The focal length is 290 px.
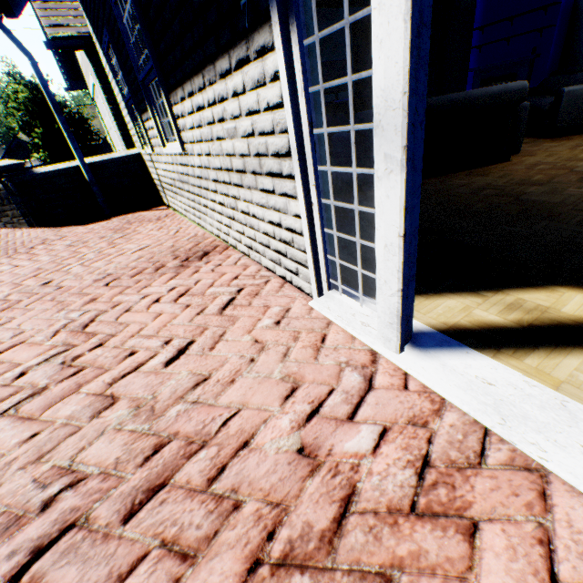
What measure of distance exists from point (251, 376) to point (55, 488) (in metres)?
0.96

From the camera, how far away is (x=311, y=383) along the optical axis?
5.08 feet

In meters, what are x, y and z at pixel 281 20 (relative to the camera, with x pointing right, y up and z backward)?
(-0.04, 1.16, -1.25)

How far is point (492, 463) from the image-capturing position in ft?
3.62

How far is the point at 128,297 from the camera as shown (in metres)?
2.70

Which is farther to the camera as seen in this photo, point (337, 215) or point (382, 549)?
point (337, 215)

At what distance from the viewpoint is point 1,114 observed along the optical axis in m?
71.9

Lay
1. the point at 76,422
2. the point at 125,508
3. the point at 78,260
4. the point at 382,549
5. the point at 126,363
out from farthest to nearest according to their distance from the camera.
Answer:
1. the point at 78,260
2. the point at 126,363
3. the point at 76,422
4. the point at 125,508
5. the point at 382,549

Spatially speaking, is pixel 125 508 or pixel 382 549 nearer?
pixel 382 549

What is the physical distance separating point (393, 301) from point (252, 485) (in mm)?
971

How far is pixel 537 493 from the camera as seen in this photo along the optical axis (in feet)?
3.30

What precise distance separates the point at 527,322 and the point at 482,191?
2508 millimetres

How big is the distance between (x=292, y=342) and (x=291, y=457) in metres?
0.73

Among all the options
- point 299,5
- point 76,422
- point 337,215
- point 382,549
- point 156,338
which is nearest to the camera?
point 382,549

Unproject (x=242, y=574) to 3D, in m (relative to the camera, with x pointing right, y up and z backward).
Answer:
(-0.16, -0.90, -0.93)

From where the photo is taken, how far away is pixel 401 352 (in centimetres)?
149

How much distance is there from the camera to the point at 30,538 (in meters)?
1.10

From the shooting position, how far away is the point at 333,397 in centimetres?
145

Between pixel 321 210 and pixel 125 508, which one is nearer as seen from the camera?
pixel 125 508

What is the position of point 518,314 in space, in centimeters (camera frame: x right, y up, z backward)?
(124, -13, -159)

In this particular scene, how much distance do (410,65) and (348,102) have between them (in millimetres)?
8317

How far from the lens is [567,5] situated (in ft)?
22.3

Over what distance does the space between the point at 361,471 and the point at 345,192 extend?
3.97 metres
